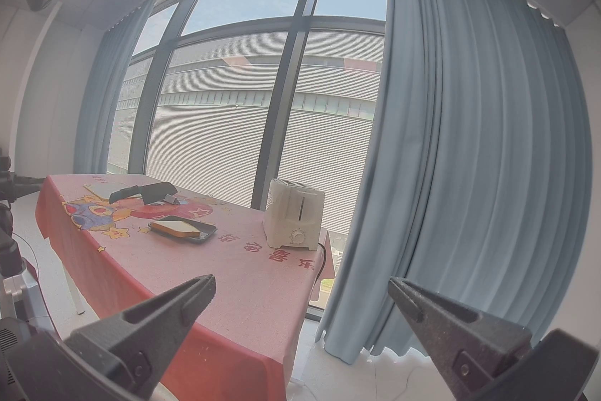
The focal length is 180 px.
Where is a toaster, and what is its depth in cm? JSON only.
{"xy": [292, 221], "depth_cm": 45.0}
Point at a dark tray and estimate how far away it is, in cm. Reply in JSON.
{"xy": [207, 231], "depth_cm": 42.6}
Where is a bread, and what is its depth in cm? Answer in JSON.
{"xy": [178, 228], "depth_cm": 35.4}
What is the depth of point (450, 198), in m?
0.716
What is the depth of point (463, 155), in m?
0.692
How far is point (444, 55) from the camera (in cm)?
66.4
